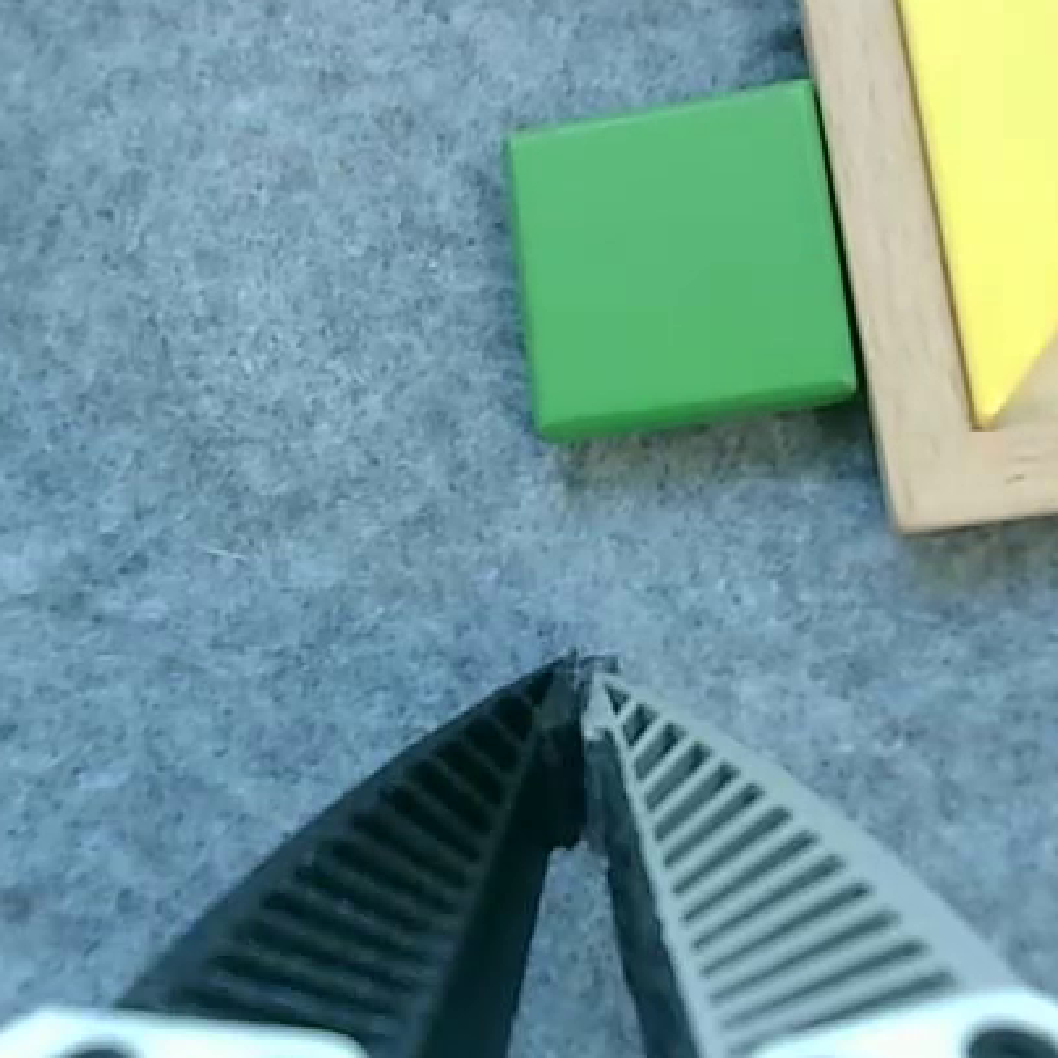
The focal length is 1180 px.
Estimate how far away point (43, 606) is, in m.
0.140
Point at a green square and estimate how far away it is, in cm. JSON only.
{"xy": [674, 229], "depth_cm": 12.4}
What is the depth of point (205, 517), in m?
0.138
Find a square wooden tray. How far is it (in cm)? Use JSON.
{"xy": [949, 470], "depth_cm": 11.9}
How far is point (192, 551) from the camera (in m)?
0.138
